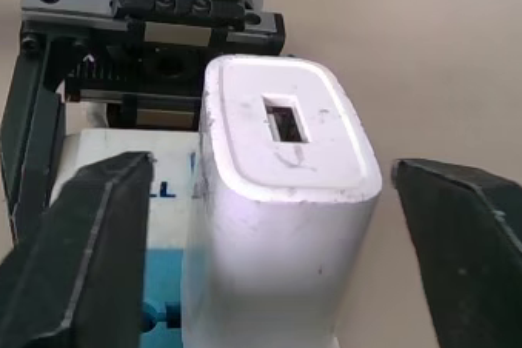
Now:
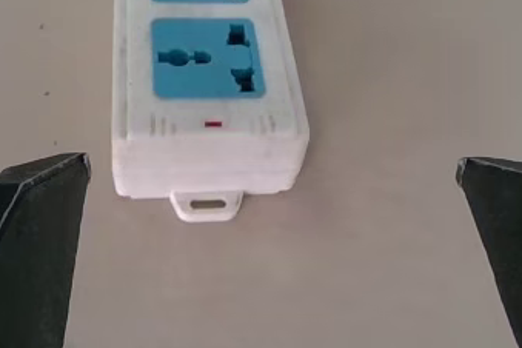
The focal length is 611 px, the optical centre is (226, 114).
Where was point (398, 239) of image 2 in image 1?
out of view
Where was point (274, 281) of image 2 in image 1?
out of view
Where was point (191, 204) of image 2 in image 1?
out of view
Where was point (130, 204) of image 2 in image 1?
out of view
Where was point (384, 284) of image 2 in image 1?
out of view
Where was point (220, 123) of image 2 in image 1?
out of view
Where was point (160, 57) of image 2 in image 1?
out of view
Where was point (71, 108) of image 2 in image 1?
out of view
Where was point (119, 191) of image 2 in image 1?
out of view
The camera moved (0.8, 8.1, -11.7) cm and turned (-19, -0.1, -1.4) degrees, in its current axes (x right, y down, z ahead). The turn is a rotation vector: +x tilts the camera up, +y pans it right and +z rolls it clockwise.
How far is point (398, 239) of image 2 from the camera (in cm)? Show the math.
Same point in image 1: out of view, so can't triangulate
Depth by eye ≈ 19.8 cm
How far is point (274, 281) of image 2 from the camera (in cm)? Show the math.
Same point in image 1: out of view, so can't triangulate
Depth by eye ≈ 18.5 cm
